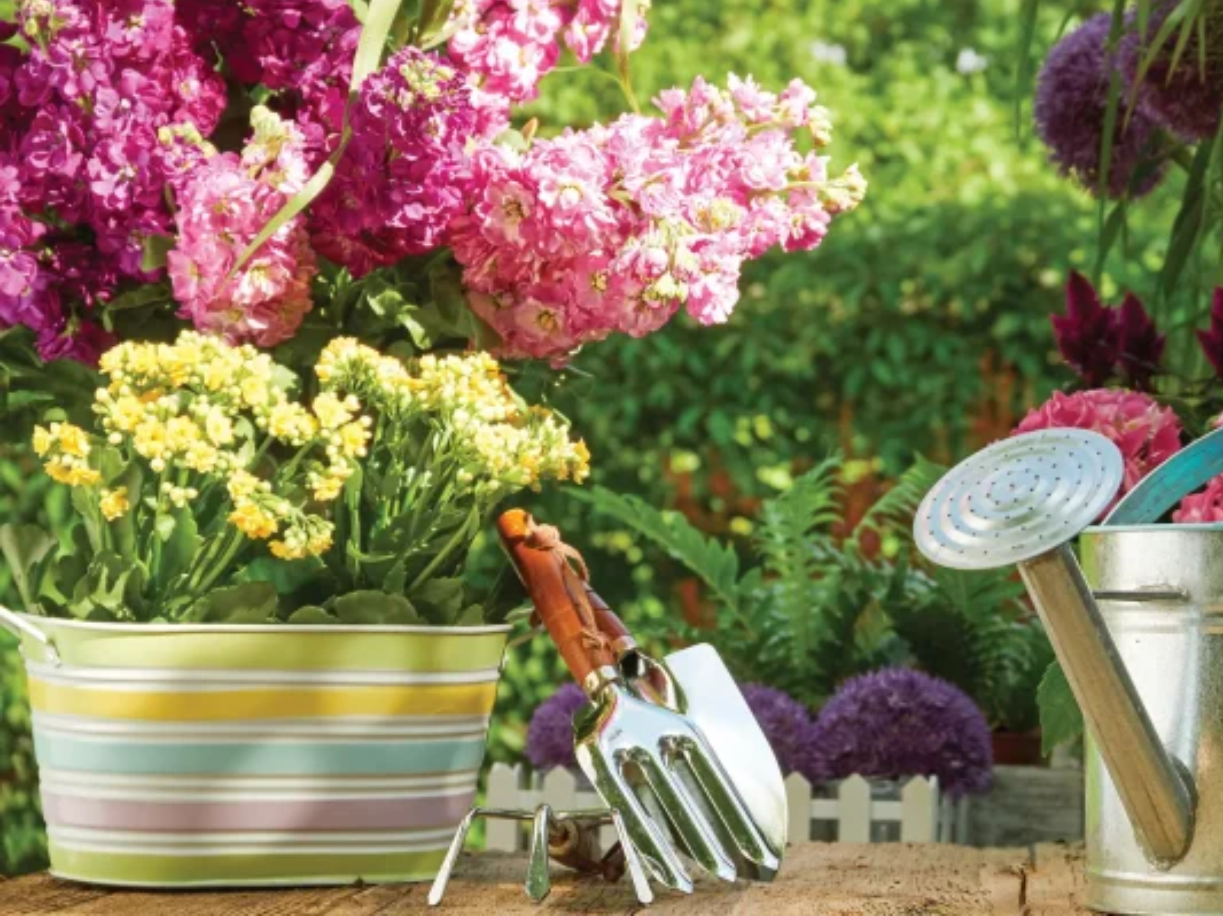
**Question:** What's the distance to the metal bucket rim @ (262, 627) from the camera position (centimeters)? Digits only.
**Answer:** 176.3

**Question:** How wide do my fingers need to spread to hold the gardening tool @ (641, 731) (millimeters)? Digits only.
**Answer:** 95

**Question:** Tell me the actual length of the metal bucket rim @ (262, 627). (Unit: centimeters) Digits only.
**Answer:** 26.4

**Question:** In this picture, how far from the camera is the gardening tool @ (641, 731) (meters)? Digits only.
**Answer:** 1.749

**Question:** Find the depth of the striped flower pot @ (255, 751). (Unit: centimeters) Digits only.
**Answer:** 176.8

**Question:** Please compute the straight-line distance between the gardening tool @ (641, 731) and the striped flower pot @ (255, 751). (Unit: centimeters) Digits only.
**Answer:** 21.5

